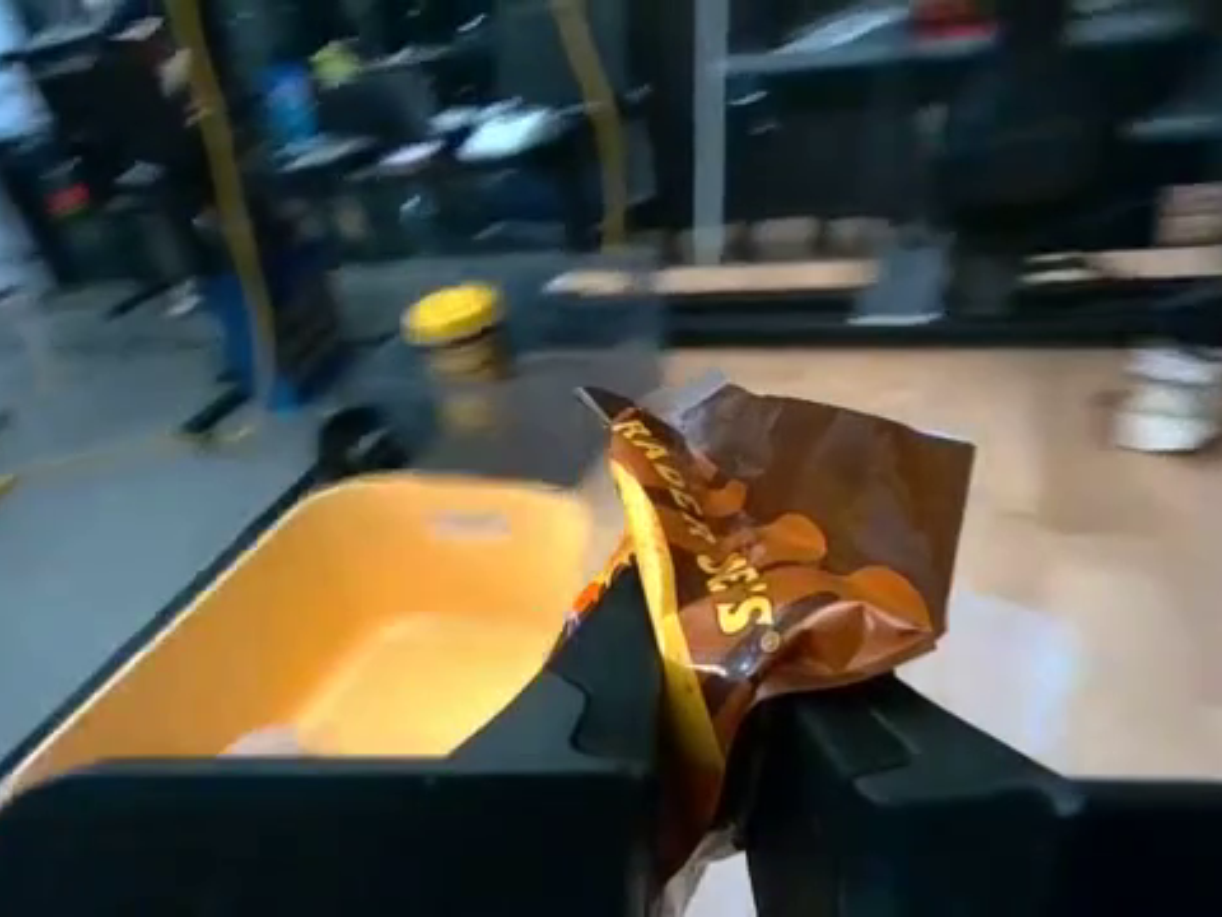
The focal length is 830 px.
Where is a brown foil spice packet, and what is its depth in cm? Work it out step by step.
Pixel: (795, 497)
Edge pixels: (656, 624), (949, 572)
Apparent size = sqrt((949 - 656)^2 + (624 - 572)^2) = 298 px
Actual size ≈ 2.9 cm
Depth = focal length * actual size / apparent size = 830 * 2.9 / 298 = 8.1 cm
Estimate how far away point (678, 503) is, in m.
0.09
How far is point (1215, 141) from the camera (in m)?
0.72
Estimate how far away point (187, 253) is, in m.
2.57
